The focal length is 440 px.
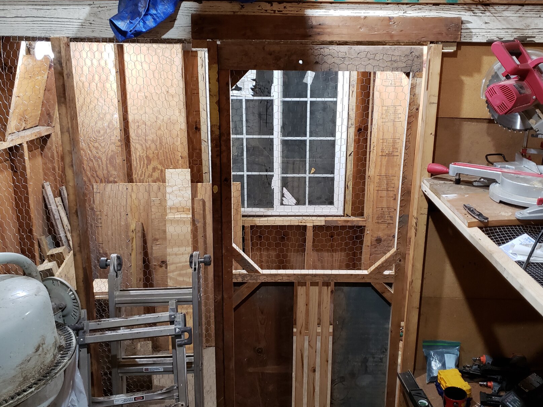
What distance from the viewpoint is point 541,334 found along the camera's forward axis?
1972mm

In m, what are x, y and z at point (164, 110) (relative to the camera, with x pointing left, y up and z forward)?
(0.63, 0.55, 2.64)

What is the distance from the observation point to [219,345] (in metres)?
2.04

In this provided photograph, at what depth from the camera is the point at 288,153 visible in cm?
245

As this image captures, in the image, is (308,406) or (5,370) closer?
(5,370)

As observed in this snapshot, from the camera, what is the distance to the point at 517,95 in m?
1.31

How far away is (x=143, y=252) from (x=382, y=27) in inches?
68.9

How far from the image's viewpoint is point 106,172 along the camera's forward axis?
8.75 ft

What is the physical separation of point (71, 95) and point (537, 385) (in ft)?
6.99

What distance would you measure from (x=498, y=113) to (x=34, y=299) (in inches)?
60.9

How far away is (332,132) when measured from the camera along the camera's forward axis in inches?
95.7

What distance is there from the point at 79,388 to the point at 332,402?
1207mm

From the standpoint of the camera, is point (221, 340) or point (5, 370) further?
point (221, 340)

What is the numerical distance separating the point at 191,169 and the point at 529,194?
173 centimetres

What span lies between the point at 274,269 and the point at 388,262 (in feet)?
2.00

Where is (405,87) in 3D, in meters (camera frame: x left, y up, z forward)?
(-0.64, 0.56, 2.11)

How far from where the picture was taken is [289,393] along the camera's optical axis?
2.21m

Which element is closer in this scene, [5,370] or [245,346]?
[5,370]

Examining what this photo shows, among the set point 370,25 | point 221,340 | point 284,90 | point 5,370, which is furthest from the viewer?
point 284,90

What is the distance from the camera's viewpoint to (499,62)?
61.4 inches

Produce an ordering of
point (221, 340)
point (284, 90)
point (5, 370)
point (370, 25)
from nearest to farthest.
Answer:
point (5, 370) → point (370, 25) → point (221, 340) → point (284, 90)

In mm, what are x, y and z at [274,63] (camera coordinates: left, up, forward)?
(-10, 544, 1732)

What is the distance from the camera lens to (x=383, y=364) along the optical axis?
7.07 ft
